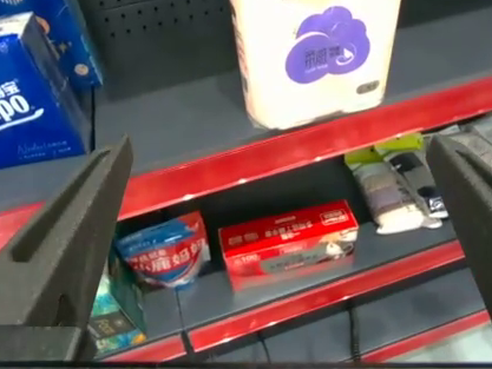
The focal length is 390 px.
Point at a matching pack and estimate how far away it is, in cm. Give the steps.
Location: (313, 32)
Endpoints: (235, 37), (393, 37)
Span in the image = 393 - 235 = 158 px
Real span ≈ 15.3 cm
Distance from the camera = focal length · real span / span in the image = 390 · 15.3 / 158 = 37.8 cm
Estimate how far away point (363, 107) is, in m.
0.419
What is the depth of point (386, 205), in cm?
78.4
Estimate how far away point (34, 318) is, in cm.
7.0
